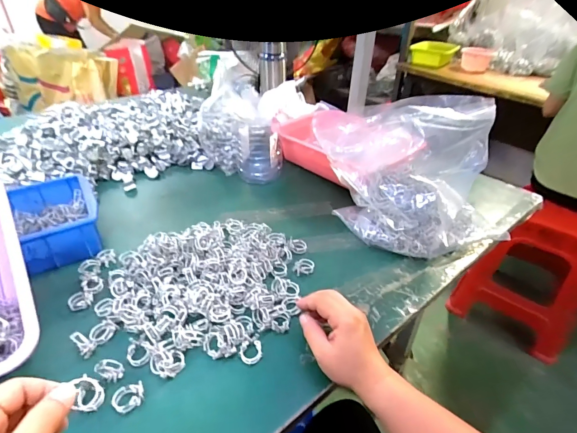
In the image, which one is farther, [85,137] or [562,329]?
[562,329]

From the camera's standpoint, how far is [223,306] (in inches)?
17.29

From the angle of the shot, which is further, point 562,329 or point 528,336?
point 528,336

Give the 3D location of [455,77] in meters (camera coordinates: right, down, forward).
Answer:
(0.695, -0.581, 1.448)

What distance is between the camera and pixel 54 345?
0.415 metres

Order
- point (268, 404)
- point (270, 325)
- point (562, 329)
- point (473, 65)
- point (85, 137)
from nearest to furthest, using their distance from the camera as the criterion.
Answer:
point (268, 404) < point (270, 325) < point (85, 137) < point (562, 329) < point (473, 65)

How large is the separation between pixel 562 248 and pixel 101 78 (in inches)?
94.34

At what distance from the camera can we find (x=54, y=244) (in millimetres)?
514

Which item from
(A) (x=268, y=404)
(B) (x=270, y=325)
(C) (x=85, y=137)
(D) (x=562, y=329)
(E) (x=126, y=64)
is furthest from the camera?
(E) (x=126, y=64)

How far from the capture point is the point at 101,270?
523 mm

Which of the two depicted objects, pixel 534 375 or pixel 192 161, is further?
pixel 534 375

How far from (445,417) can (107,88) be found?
7.977 feet

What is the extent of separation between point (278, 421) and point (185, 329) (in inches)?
5.77

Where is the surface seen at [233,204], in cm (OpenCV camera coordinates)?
(-12.4, -2.8, 77.8)

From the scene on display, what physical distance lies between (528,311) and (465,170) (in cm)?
82.1

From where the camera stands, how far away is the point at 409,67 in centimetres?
164.6

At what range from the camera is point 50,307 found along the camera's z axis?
1.530 feet

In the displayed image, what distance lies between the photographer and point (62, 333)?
43.2 centimetres

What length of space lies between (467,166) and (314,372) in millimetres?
388

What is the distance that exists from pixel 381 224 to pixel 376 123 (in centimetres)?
16.0

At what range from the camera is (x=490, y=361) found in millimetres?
1136

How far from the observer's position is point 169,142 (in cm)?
81.5

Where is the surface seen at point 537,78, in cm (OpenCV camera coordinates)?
(101.4, -56.0, 141.1)
